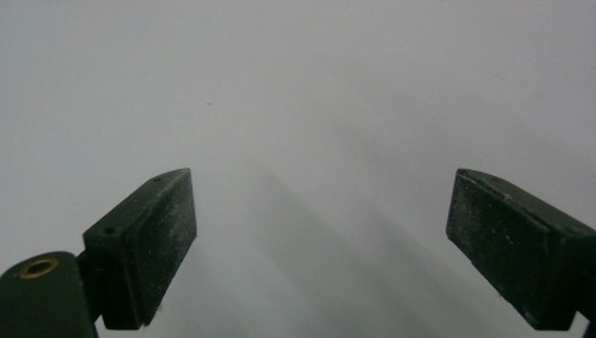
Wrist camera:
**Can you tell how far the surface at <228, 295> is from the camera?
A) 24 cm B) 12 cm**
B) 12 cm

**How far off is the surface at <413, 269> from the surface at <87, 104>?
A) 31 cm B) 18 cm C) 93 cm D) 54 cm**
B) 18 cm

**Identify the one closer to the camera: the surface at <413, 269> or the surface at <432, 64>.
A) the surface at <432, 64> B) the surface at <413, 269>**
B) the surface at <413, 269>

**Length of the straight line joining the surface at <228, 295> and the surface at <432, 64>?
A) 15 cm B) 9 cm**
A) 15 cm

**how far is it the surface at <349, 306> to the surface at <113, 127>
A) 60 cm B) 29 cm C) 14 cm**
C) 14 cm

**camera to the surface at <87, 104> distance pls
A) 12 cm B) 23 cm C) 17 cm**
C) 17 cm

